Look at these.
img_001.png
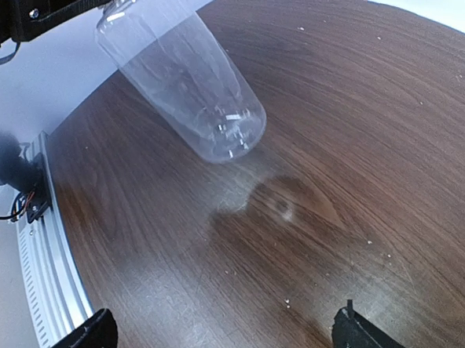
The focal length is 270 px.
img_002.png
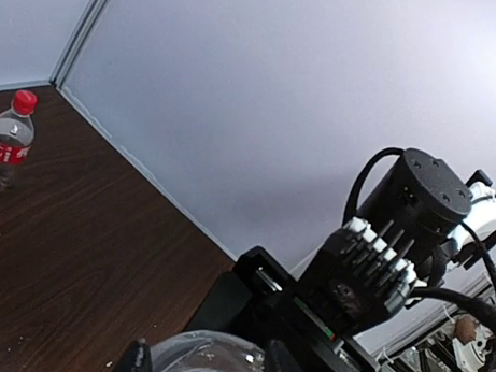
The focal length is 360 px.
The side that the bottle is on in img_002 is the left.
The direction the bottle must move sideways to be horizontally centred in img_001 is right.
